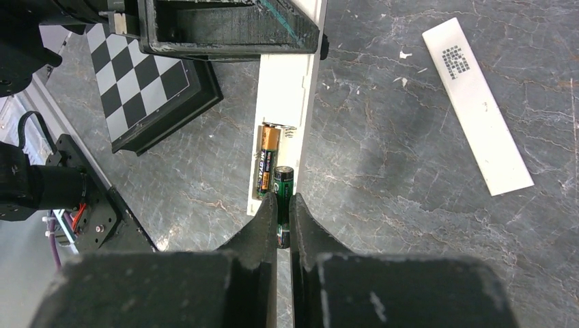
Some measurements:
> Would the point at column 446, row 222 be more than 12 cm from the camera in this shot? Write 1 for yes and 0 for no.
1
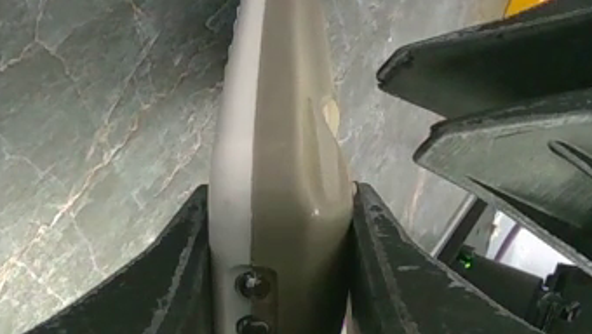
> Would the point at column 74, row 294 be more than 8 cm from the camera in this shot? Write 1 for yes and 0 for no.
1
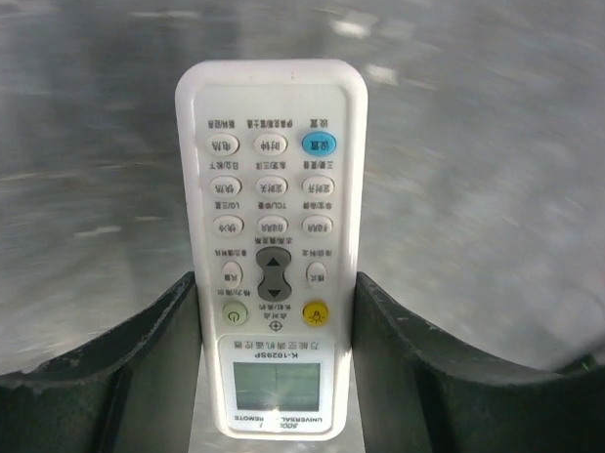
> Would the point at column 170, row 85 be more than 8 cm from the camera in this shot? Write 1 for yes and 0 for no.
1
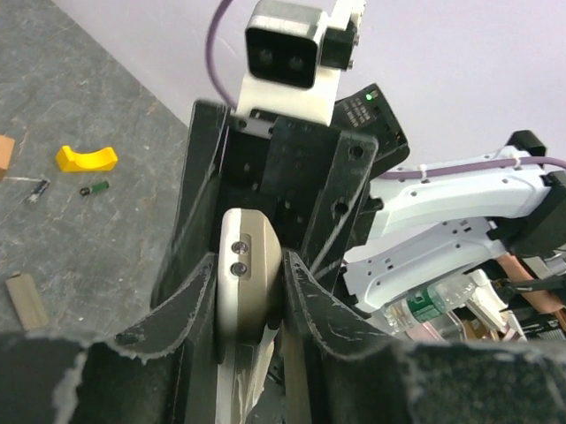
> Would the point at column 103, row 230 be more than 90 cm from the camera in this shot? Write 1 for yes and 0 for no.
0
